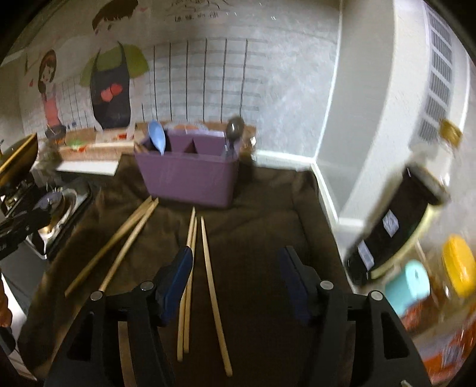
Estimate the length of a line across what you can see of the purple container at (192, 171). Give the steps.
Physical size ≈ 13.1 cm
Opposite edges: (181, 201), (189, 133)
Apparent size = √((189 - 181)² + (201 - 133)²) = 68 px
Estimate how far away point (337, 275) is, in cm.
19.5
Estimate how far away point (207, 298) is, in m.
0.21
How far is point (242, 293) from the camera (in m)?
0.22
